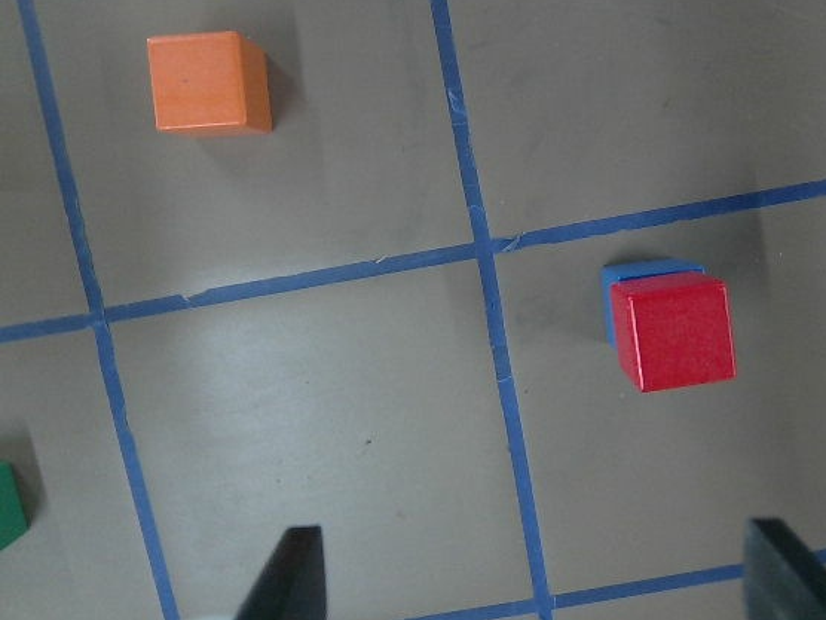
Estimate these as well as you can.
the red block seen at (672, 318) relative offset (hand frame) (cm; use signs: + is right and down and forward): (8.2, -2.7, 17.8)
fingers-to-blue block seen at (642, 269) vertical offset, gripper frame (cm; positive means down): -4.7
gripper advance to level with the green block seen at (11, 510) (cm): 27.2
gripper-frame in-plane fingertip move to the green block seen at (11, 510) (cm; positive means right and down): (-31.4, 11.0)
